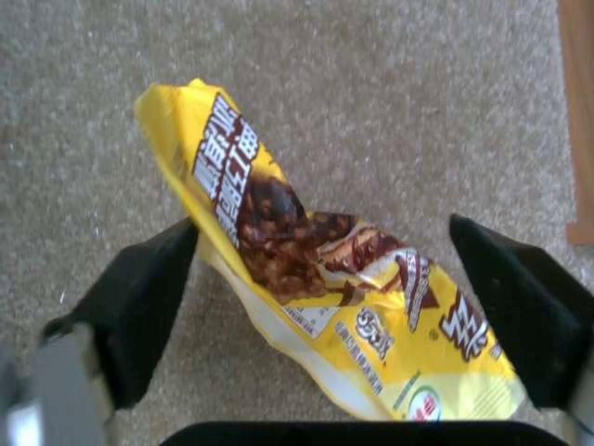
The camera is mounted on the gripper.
Operator: From where the camera is, is pixel 400,201 the more distant one compared to pixel 90,164? Answer yes or no.
Robot: yes
Operator: How far off is pixel 271,105 from whoever took this picture (centimetres)? Roughly is fine. Digits only.
Robot: 17
Operator: Given 20 cm, is pixel 18,259 nearer the camera than that? Answer yes or no.
Robot: yes
Operator: Next: depth of pixel 352,202 minus depth of pixel 98,293. (Unit: centimetres) Roughly is fine. Digits only.
Robot: 10
Operator: is pixel 560,68 further away than 16 cm from cam
Answer yes or no.
Robot: yes
Operator: Let me check the distance from pixel 98,293 to pixel 400,201. (Unit: centimetres) Roughly is fine. Digits only.
Robot: 16
